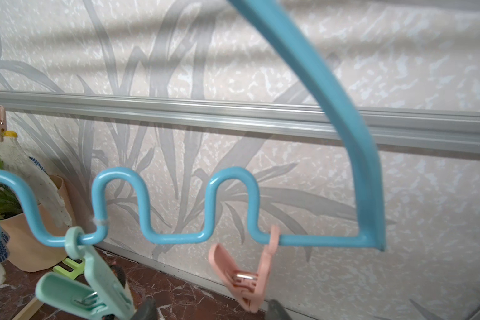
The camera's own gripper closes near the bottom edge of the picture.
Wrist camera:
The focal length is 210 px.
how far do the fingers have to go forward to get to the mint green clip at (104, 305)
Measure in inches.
0.5 in
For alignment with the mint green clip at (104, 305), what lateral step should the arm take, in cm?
5.7 cm left
